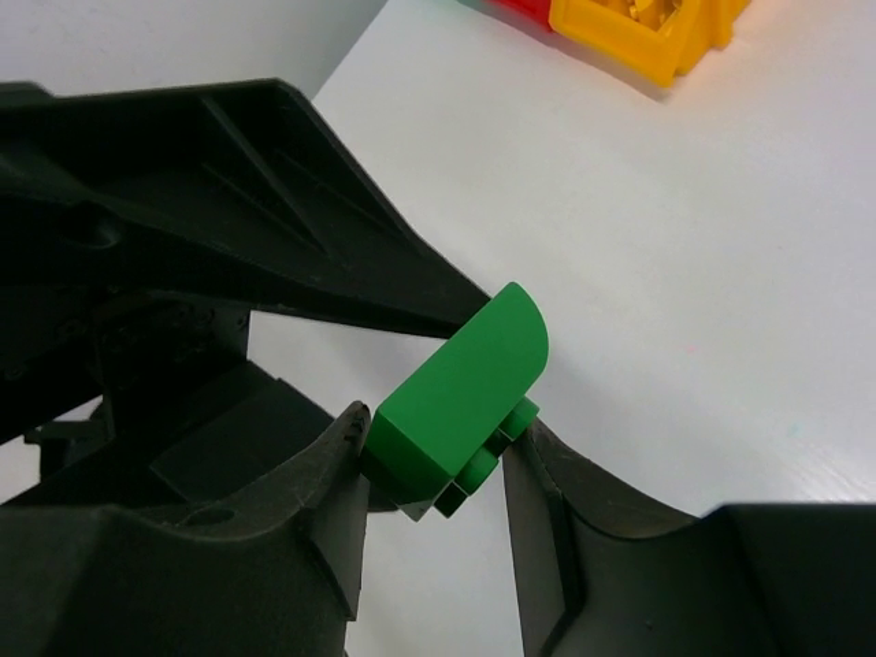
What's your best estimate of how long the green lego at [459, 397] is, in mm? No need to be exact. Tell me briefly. close to 49 mm
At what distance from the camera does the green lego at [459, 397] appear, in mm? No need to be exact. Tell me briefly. It's 105 mm away.
